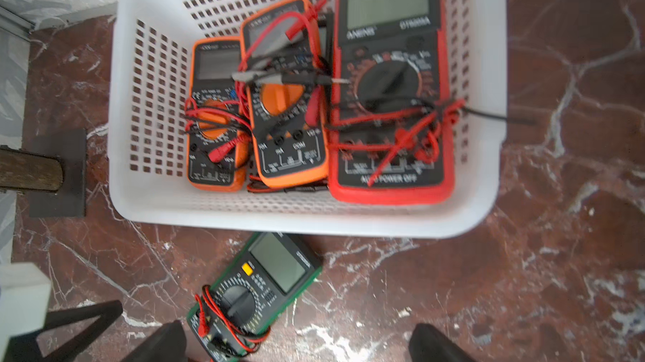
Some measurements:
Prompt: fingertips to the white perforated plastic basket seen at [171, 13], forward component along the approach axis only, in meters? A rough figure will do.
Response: Approximately 0.29 m.

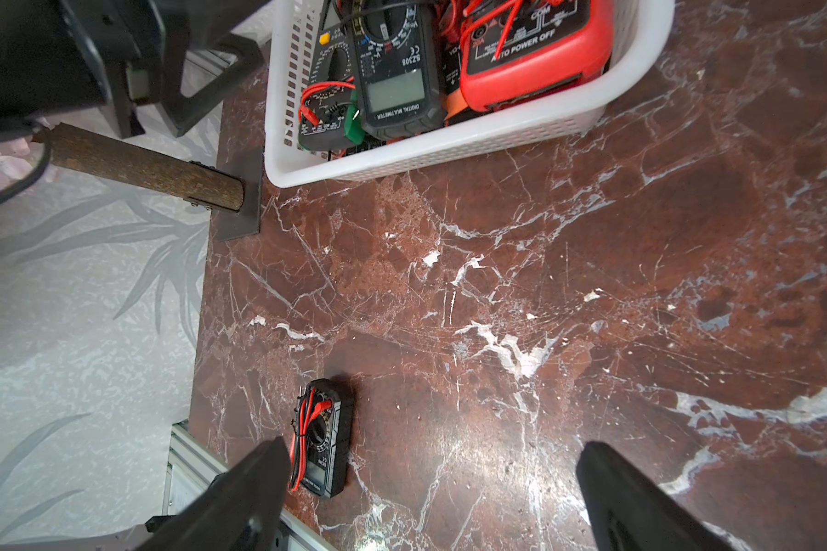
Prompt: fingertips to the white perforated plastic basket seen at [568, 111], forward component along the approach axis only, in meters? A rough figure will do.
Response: Approximately 0.13 m.

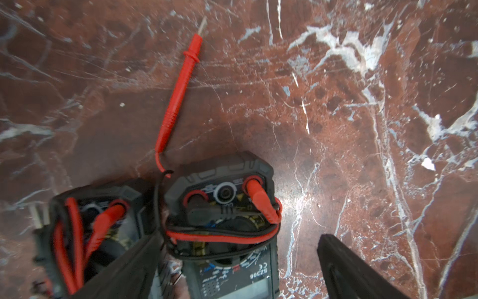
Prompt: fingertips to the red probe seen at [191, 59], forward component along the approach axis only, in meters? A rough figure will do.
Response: Approximately 0.08 m.

